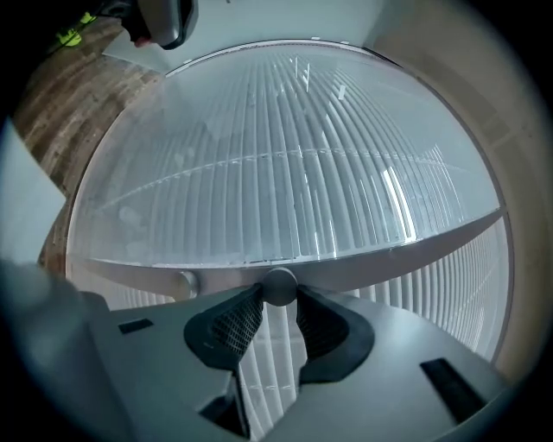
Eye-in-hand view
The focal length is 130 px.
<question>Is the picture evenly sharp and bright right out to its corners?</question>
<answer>No, the corners fade to black and the image looks soft and a little blurry.</answer>
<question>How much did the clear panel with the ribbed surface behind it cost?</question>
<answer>I can't tell its price from the photo.</answer>
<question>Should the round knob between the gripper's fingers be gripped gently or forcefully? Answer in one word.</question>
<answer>Gently</answer>
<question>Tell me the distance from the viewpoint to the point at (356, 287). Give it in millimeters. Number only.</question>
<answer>103</answer>
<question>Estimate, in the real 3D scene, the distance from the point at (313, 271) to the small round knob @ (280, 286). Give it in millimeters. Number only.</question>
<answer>33</answer>
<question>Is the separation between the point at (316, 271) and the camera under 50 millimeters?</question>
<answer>no</answer>
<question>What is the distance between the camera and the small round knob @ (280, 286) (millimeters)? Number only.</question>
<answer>104</answer>
